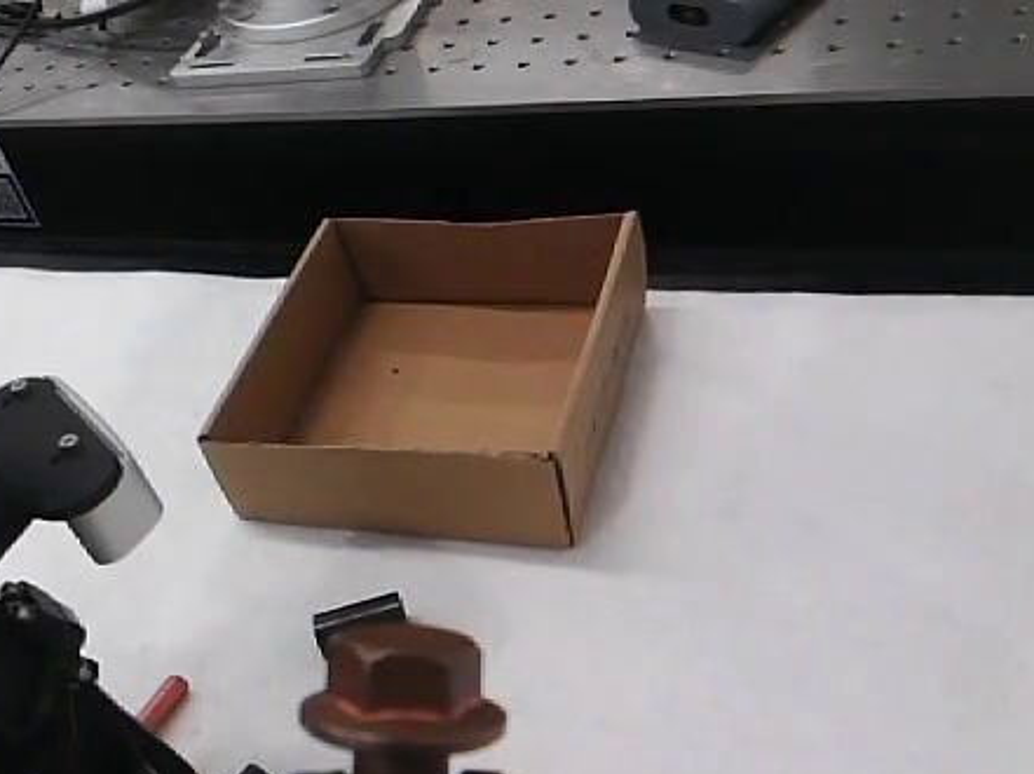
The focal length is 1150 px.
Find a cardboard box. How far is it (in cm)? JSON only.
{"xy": [451, 376], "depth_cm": 50.7}
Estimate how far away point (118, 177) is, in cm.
66.5
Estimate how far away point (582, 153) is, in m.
0.55
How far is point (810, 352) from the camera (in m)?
0.47
